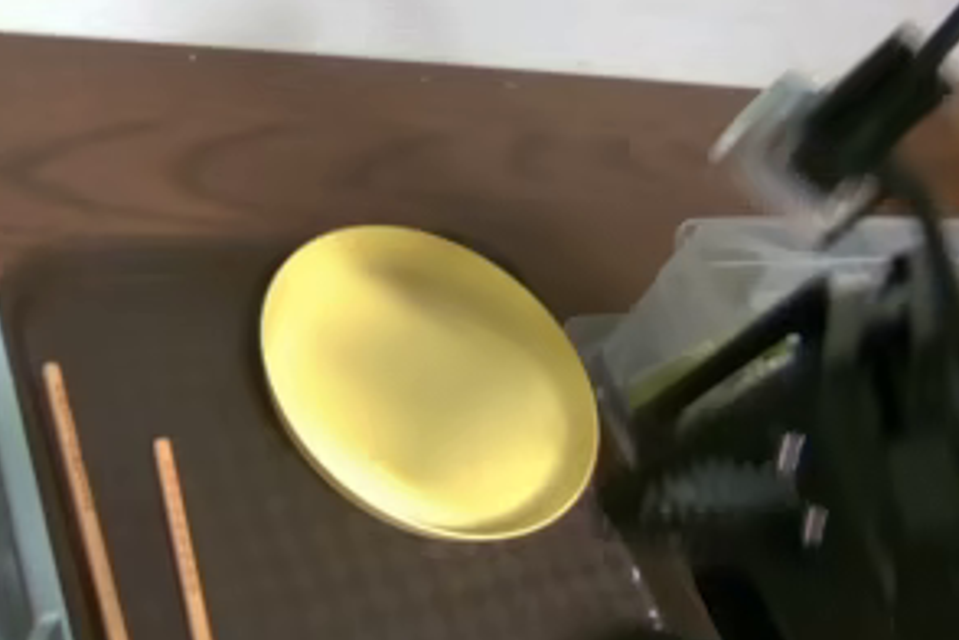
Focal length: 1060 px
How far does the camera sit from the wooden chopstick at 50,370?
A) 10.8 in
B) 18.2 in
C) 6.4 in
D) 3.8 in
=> B)
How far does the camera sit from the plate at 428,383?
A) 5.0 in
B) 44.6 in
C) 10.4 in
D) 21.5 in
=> D)
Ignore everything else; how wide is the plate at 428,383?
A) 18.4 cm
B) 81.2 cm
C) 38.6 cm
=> A)
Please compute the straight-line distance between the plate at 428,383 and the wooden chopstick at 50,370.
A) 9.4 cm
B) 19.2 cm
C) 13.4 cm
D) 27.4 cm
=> B)
